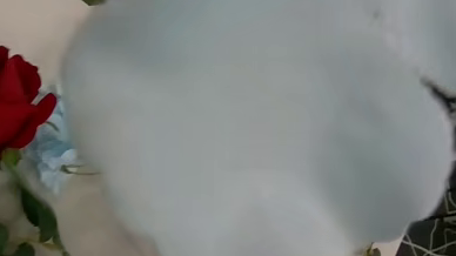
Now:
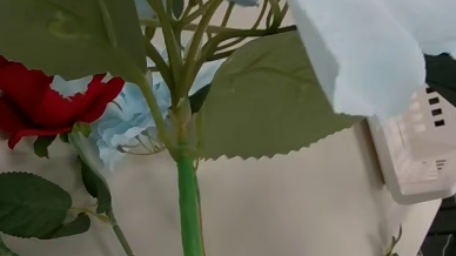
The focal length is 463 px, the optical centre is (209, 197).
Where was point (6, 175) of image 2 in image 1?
out of view
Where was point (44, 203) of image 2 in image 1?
out of view
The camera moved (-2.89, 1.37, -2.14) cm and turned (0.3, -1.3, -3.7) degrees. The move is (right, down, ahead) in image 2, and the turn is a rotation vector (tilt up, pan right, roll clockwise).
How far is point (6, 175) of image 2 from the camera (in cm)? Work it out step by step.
Match in image 1: out of view, so can't triangulate
Depth ≈ 29.5 cm
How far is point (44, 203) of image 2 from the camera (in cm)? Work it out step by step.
Match in image 1: out of view, so can't triangulate
Depth ≈ 30.8 cm
